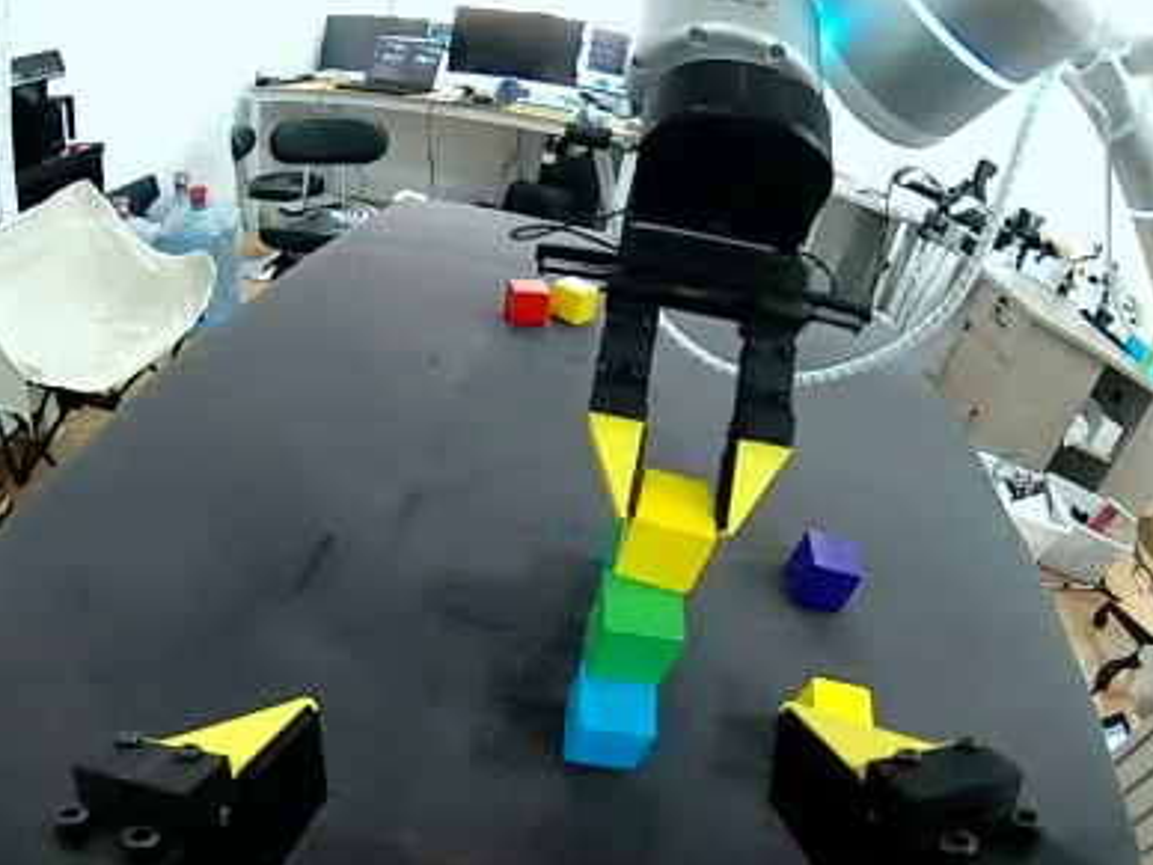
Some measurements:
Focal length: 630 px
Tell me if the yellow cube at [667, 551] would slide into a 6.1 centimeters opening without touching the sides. Yes
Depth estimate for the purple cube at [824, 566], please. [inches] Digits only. 12.0
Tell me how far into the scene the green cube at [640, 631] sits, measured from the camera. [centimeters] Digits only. 21.5
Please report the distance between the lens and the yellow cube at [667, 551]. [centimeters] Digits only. 22.0
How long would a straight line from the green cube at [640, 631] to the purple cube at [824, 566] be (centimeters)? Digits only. 14.5
